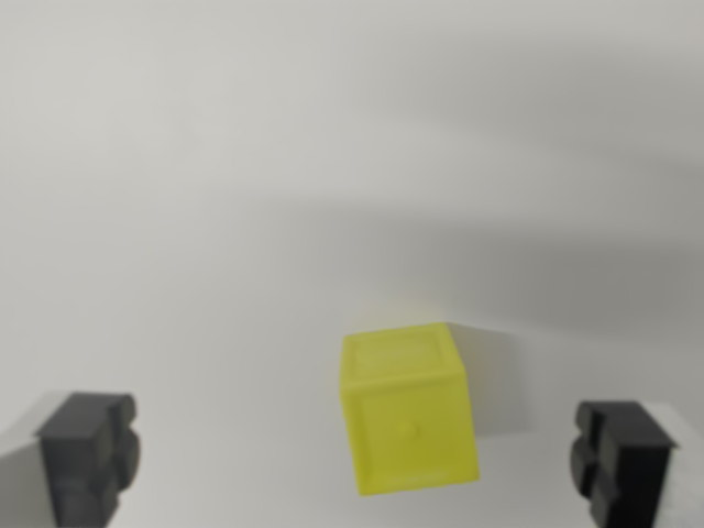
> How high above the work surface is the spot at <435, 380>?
approx. 2 inches
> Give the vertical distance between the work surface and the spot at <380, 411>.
approx. 2 inches
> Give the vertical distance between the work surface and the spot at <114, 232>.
approx. 0 inches
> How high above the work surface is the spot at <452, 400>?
approx. 2 inches
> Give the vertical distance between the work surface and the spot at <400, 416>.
approx. 2 inches
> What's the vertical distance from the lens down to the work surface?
approx. 10 inches
